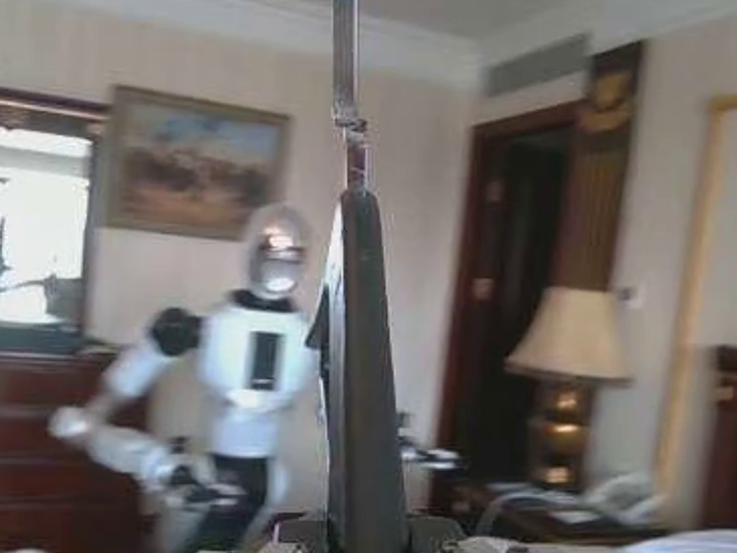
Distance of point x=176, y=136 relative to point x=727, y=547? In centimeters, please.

268.4 cm

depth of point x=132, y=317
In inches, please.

138.7 in

